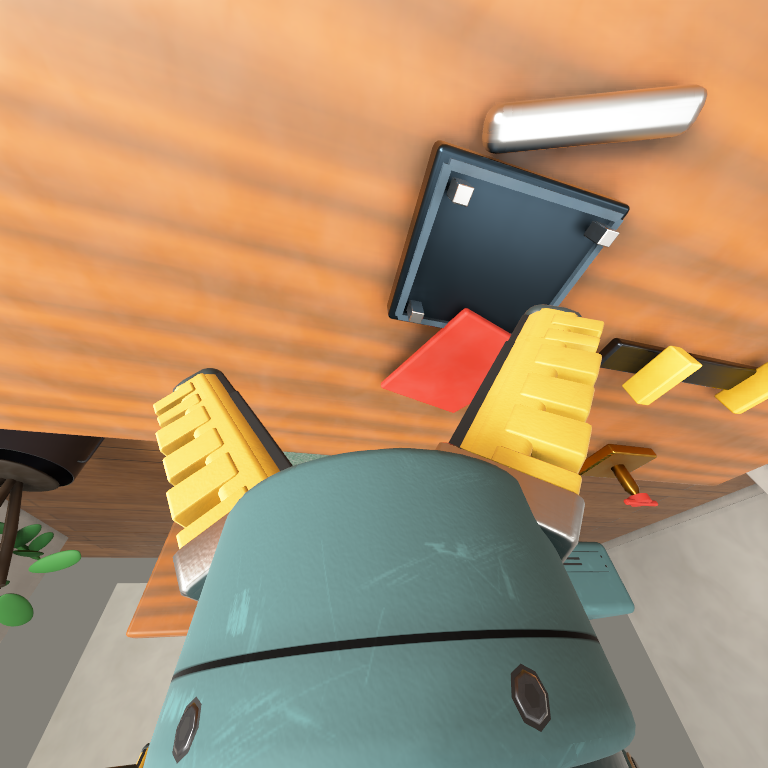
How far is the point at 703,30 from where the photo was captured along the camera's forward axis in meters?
0.15

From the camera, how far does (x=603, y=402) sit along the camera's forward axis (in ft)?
1.25

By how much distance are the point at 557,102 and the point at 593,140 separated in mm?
32

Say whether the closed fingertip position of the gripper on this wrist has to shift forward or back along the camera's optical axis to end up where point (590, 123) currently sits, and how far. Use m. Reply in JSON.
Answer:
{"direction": "forward", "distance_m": 0.042}

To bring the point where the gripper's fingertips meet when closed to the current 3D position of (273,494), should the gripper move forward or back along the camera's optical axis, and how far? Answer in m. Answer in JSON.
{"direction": "back", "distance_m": 0.072}

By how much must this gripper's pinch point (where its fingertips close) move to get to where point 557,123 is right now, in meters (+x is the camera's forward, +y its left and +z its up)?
(0.041, -0.100, 0.137)

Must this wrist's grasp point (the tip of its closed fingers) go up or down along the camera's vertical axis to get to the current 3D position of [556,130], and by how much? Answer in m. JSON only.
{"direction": "up", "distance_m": 0.135}

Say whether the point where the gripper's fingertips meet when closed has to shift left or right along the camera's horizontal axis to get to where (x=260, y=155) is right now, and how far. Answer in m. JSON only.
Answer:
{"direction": "left", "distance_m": 0.073}

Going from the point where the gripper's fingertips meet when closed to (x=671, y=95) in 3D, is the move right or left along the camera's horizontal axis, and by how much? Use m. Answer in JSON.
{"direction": "right", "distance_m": 0.159}

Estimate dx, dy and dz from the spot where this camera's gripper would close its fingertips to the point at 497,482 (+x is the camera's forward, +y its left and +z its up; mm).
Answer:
(-70, -23, -23)

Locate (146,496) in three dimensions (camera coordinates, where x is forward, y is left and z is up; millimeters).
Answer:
(2147, 1770, -838)

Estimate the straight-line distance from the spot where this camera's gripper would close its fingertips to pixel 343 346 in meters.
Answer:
0.18

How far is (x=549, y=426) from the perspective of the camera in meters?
0.06

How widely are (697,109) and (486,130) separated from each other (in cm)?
11.3

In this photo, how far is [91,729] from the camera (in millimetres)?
3198

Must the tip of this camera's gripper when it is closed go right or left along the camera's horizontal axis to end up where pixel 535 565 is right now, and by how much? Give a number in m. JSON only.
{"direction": "right", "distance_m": 0.025}

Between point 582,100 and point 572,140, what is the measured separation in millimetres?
17

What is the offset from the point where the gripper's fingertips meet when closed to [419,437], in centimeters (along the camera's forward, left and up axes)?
(30.0, -5.6, -8.4)

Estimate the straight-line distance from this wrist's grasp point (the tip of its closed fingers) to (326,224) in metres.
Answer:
0.15

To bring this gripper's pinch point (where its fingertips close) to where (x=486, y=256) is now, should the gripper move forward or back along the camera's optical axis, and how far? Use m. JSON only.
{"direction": "forward", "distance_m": 0.092}
